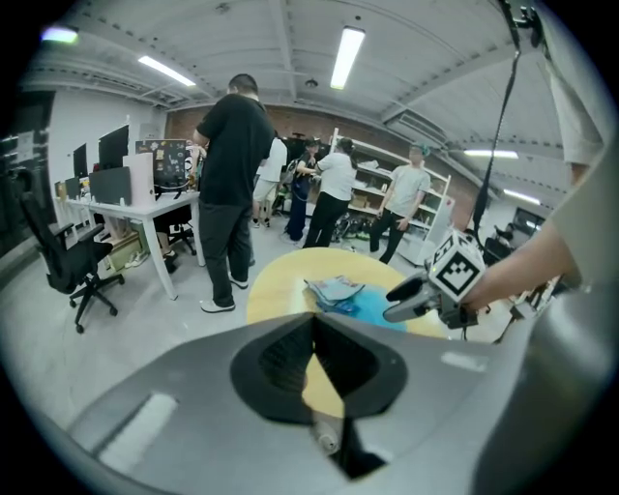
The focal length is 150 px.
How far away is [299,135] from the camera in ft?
8.40

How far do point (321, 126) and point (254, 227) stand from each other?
266.5cm

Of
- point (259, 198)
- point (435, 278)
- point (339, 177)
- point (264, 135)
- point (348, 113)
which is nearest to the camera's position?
point (435, 278)

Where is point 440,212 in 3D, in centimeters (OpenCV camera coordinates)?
(340.1, -75.1, 306.4)

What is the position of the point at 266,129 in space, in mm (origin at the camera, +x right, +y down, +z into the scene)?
(-271, -678, 737)

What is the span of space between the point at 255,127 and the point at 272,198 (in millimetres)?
1832

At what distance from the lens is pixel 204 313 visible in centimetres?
89.1

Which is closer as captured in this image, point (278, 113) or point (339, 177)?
point (339, 177)

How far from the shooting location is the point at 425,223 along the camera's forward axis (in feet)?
10.76

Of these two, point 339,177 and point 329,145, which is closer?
point 339,177

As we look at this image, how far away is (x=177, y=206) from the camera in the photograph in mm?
809

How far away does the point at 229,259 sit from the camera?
1110 mm

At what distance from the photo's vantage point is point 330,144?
2828 millimetres

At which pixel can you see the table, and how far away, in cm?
[276,284], 40.6 cm

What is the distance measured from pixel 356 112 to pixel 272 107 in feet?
6.28

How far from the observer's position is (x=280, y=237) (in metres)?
2.32

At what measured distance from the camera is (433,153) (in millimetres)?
2871

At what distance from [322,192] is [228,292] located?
1324 mm
